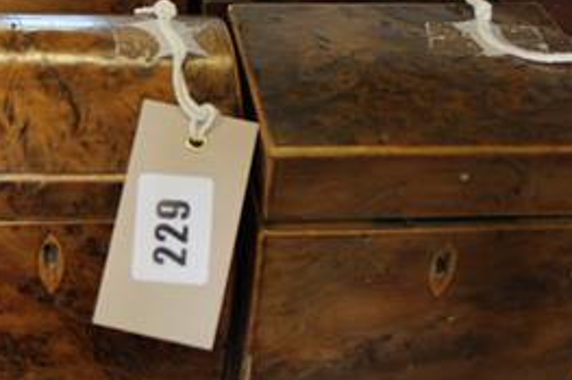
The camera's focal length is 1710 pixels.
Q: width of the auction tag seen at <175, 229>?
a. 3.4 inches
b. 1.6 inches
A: b.
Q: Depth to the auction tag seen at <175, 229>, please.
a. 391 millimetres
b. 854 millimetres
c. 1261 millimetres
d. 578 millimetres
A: d.
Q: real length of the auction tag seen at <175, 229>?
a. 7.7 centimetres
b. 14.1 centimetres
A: a.
